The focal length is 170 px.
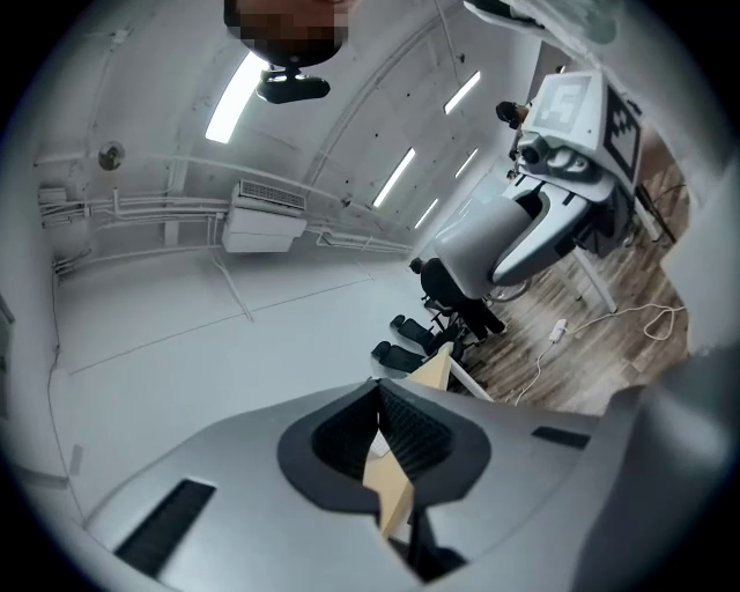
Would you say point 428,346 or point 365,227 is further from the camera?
point 365,227

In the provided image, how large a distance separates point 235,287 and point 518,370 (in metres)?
2.91

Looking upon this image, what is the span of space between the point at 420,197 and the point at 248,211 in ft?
19.08

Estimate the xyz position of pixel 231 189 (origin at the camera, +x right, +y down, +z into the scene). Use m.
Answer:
(-1.837, -1.378, 1.692)

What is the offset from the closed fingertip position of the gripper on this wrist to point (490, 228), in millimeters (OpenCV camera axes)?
(96, -112, 22)

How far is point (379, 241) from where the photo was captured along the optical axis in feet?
14.05

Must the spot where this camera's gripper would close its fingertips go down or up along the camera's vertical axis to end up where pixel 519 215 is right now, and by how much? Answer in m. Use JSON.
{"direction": "up", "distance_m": 0.124}

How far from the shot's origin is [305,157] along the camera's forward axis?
204.7cm

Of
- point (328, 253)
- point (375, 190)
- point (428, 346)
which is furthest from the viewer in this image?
point (375, 190)

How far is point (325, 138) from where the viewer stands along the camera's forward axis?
1969 millimetres

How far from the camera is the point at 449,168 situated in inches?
198.08

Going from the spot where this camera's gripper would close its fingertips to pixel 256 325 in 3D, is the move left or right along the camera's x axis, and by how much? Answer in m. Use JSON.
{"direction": "left", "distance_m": 1.151}

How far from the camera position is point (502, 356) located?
5.279 ft

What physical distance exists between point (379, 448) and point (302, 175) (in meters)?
3.15

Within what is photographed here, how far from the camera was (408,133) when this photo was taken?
10.227 ft

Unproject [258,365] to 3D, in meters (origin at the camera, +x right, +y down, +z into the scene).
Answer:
(-0.970, 0.604, 1.262)

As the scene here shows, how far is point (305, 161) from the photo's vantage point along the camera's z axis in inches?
82.29

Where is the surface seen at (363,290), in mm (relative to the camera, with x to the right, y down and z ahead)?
(-178, -75, 3260)

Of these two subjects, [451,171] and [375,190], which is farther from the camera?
[451,171]

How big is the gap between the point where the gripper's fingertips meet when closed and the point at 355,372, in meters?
1.91

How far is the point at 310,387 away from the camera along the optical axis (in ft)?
4.65

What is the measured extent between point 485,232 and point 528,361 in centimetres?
182.9

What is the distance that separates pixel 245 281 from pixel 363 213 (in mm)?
3751

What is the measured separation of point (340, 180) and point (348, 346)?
3.09m

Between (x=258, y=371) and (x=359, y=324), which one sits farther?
(x=359, y=324)

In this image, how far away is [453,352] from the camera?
1.84 m

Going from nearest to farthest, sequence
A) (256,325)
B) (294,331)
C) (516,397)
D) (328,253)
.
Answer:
(516,397) < (256,325) < (294,331) < (328,253)
